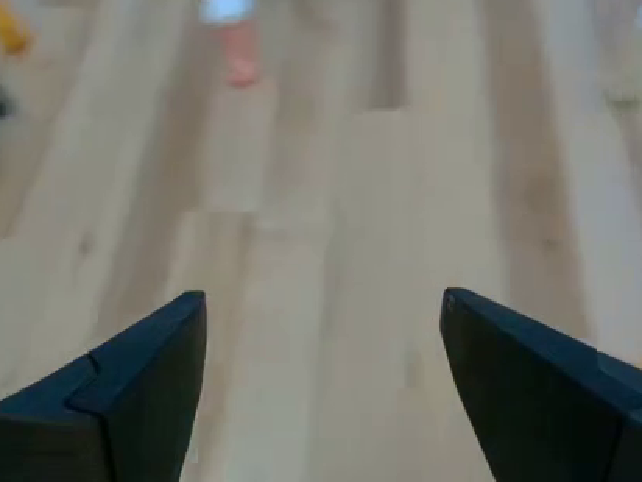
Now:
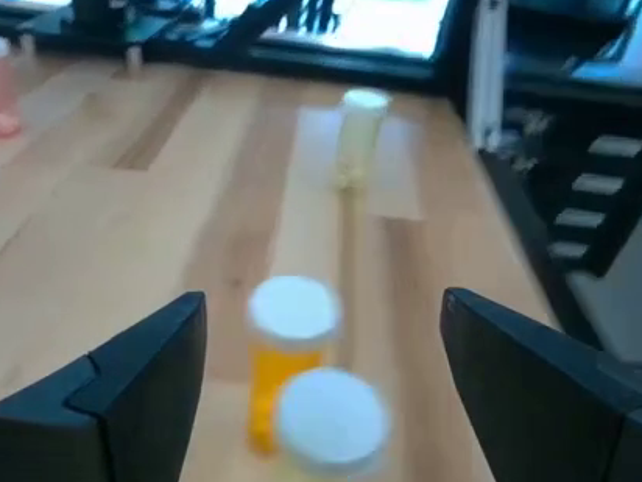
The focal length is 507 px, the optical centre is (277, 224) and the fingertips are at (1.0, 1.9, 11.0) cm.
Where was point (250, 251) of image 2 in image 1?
[552, 201]
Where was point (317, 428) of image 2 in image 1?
out of view
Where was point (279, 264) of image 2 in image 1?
[583, 214]
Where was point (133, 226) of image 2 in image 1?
[428, 186]
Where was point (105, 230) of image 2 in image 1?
[404, 194]
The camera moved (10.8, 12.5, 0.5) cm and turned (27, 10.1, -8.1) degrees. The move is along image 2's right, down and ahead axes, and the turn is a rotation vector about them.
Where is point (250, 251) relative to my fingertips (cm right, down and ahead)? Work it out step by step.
Match in image 1: (552, 201)
Lens distortion: small
With the camera's turn undone = (552, 201) rotated by (-27, -10.1, 8.1) degrees = (450, 482)
Shift in y = 482 − 251 = 231 px
Pixels from centre = 482 − 224 = 258 px
Depth = (focal length × move down − pixels from centre × move ahead) / shift = (507 × 12.5 − 258 × 0.5) / 231 = (6337.5 − 129) / 231 = 6208.5 / 231 = 26.9 cm
Right of the camera = (x − centre x) × depth / focal length = (250 − 277) × 26.9 / 507 = -1.4 cm
Down from the camera = (y − centre y) × depth / focal length = (251 − 224) × 26.9 / 507 = 1.4 cm
From the fingertips = (right, down, depth) − fingertips = (-1.4, 1.4, 26.9) − (1.0, 1.9, 11.0) = (-2.4, -0.5, 15.9) cm
Is that point where the fingertips would close? no
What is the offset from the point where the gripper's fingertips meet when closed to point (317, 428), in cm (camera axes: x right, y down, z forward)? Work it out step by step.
Match in image 1: out of view, so can't triangulate
Depth by eye ≈ 11.5 cm
Right of the camera = (x − centre x) × depth / focal length = (317 − 277) × 11.5 / 507 = 0.9 cm
Down from the camera = (y − centre y) × depth / focal length = (428 − 224) × 11.5 / 507 = 4.6 cm
From the fingertips = (right, down, depth) − fingertips = (0.9, 4.6, 11.5) − (1.0, 1.9, 11.0) = (-0.1, 2.7, 0.5) cm
Is that point where the fingertips would close? no
